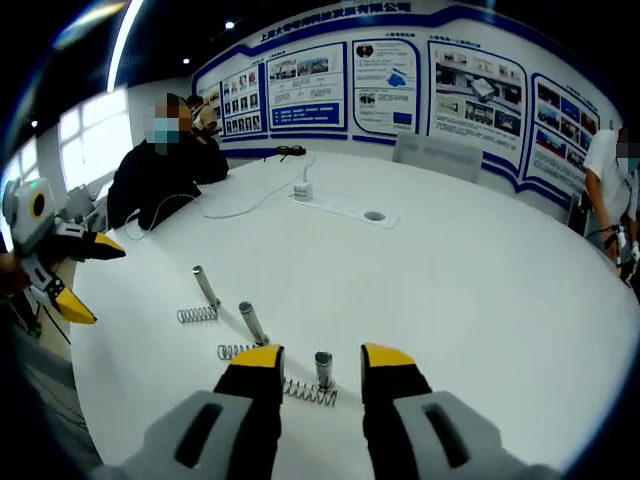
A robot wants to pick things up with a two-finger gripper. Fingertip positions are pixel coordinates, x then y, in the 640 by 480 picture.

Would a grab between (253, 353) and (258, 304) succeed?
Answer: Yes

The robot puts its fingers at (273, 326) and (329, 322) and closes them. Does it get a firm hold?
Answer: No

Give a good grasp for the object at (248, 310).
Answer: [[237, 333], [270, 319]]

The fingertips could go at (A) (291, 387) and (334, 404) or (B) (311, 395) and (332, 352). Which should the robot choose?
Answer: B

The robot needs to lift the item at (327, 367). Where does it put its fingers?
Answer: [[309, 363], [338, 383]]

